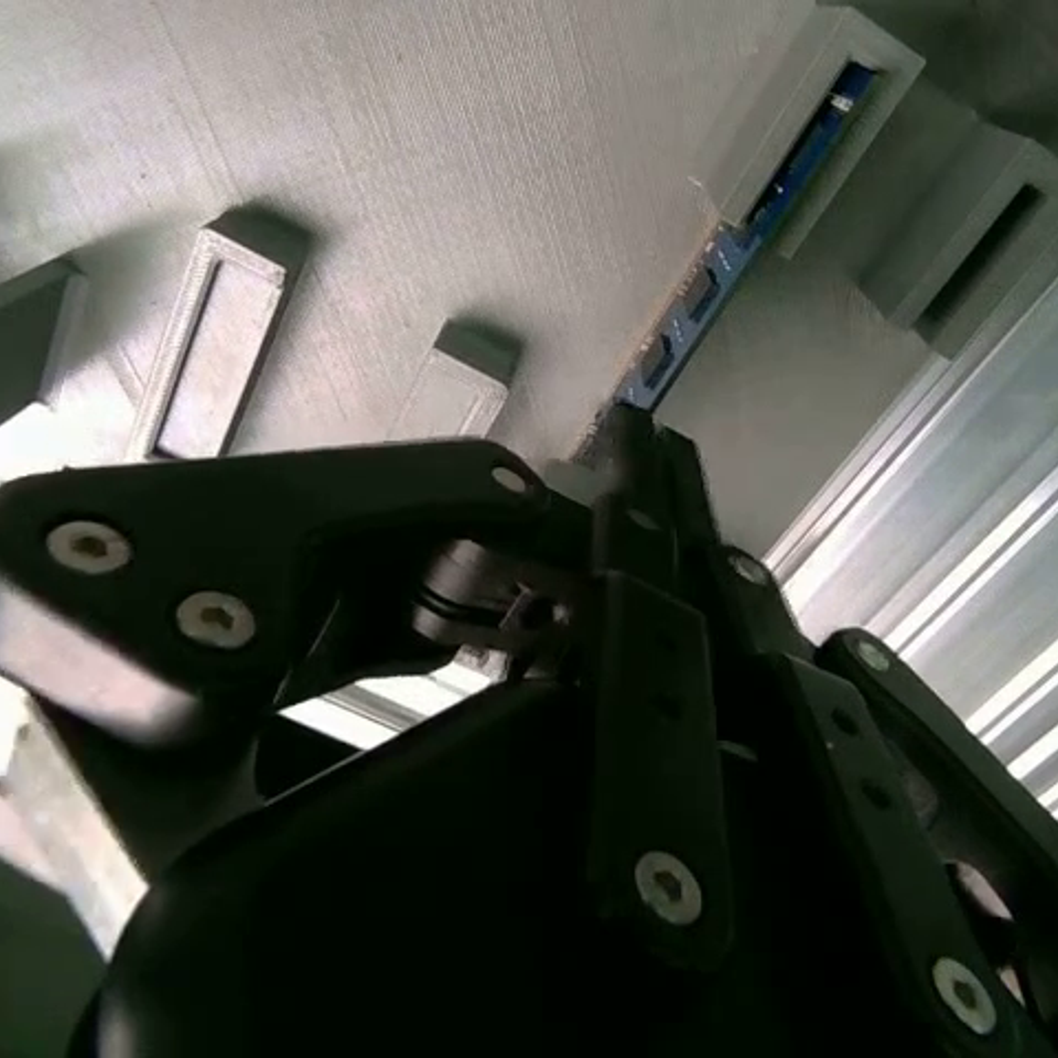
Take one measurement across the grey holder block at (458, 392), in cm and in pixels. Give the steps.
Real size ≈ 1.7 cm
Opposite edges: (419, 374), (499, 412)
Size in the image = √((499 - 419)² + (412 - 374)²) = 89 px
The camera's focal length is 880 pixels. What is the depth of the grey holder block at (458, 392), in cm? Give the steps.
Distance from the camera = focal length × real size / size in the image = 880 × 1.7 / 89 = 16.8 cm
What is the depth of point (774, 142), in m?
0.137
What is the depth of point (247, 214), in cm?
16.8
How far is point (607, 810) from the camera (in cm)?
7.1
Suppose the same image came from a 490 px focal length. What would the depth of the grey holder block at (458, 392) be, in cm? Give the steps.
Distance from the camera = focal length × real size / size in the image = 490 × 1.7 / 89 = 9.4 cm
